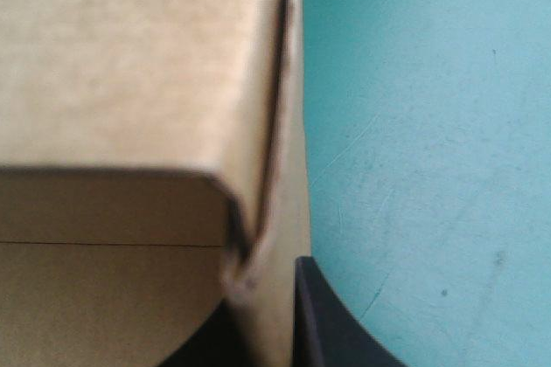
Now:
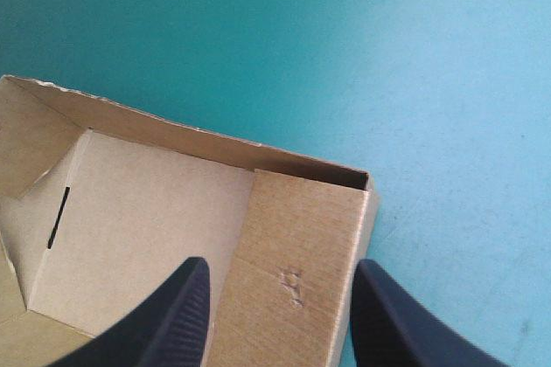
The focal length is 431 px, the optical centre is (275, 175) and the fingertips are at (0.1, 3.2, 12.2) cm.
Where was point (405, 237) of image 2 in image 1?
[357, 156]
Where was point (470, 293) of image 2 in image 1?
[432, 218]
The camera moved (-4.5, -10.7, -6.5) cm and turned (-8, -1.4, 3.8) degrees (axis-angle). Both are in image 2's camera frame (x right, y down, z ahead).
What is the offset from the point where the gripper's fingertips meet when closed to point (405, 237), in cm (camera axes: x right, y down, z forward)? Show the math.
Match in image 1: (357, 156)
Lens distortion: small
With the camera's turn undone = (357, 156) rotated by (8, 1.4, -3.8) degrees = (366, 89)
Shift in y = 89 - 237 = -148 px
Pixels from centre = 89 - 175 = -86 px
Depth = (focal length · move down - pixels from centre · move ahead) / shift = (431 · (-10.7) - (-86) · (-6.5)) / (-148) = (-4611.7 - 559) / (-148) = -5170.7 / (-148) = 34.9 cm
Right of the camera = (x - centre x) · depth / focal length = (405 - 275) · 34.9 / 431 = 10.5 cm
Down from the camera = (y - centre y) · depth / focal length = (237 - 175) · 34.9 / 431 = 5.0 cm
From the fingertips = (right, down, depth) - fingertips = (10.5, 5.0, 34.9) - (0.1, 3.2, 12.2) = (10.4, 1.8, 22.7) cm
If I closed now, would that point be between the fingertips? no
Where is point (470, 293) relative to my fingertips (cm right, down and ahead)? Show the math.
Match in image 1: (432, 218)
Lens distortion: small
With the camera's turn undone = (432, 218) rotated by (8, 1.4, -3.8) degrees = (444, 147)
Shift in y = 147 - 293 = -146 px
Pixels from centre = 147 - 175 = -28 px
Depth = (focal length · move down - pixels from centre · move ahead) / shift = (431 · (-10.7) - (-28) · (-6.5)) / (-146) = (-4611.7 - 182) / (-146) = -4793.7 / (-146) = 32.8 cm
Right of the camera ≈ 14.7 cm
Down from the camera ≈ 8.9 cm
From the fingertips = (right, down, depth) - fingertips = (14.7, 8.9, 32.8) - (0.1, 3.2, 12.2) = (14.6, 5.7, 20.6) cm
If I closed now, would that point be between the fingertips? no
